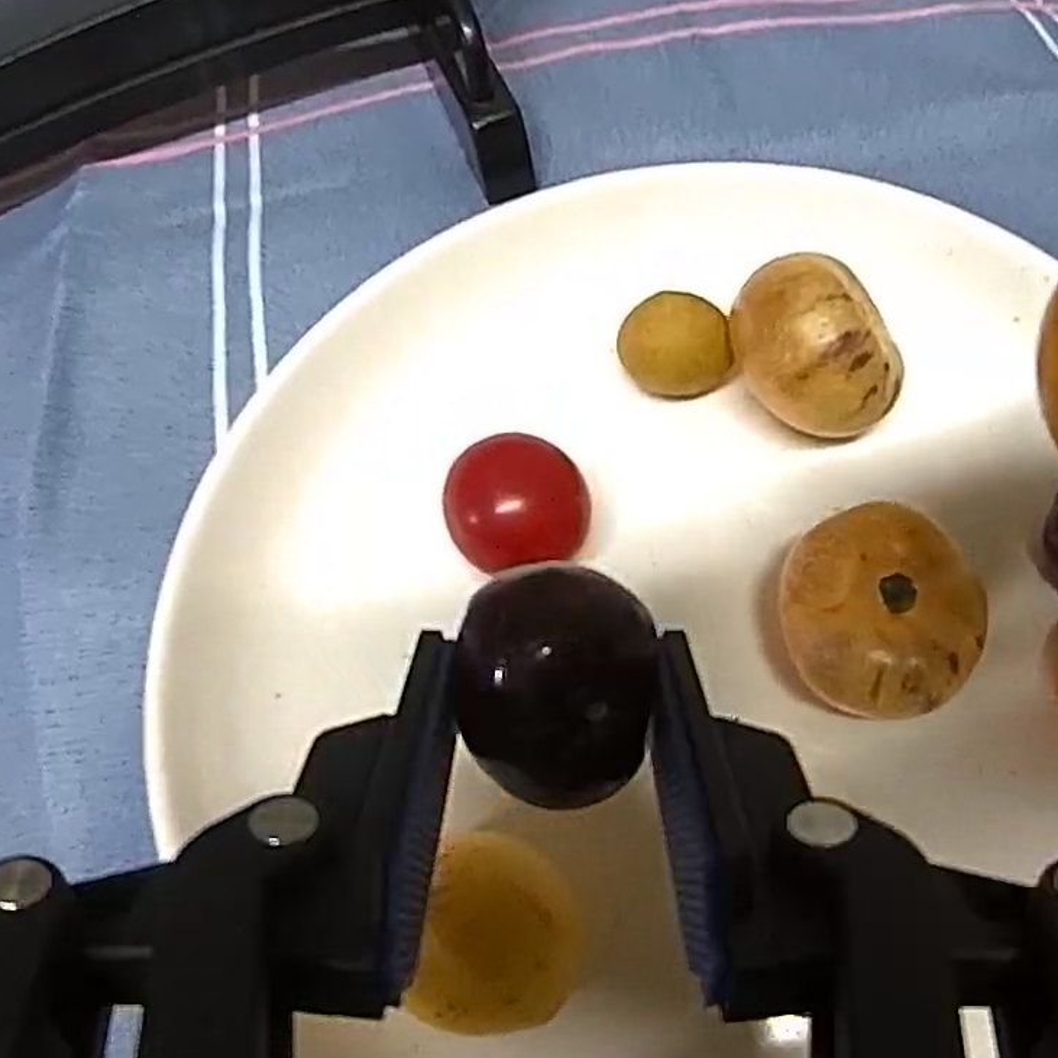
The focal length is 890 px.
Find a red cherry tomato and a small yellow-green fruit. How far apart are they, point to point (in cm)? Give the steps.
Red cherry tomato: pixel (515, 502), depth ≈ 18.3 cm
Small yellow-green fruit: pixel (672, 342), depth ≈ 20.7 cm
Offset across the image ≈ 5.0 cm
Depth offset = 20.7 - 18.3 = 2.4 cm
Distance = √(offset across the image² + depth offset²) = √(5.0² + 2.4²) = 5.5 cm
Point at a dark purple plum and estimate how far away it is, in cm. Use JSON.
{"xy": [555, 686], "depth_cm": 10.5}
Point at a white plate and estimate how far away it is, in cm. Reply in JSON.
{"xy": [256, 523], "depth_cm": 18.9}
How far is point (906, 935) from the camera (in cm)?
6.1
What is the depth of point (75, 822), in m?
0.177
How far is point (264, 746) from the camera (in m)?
0.171
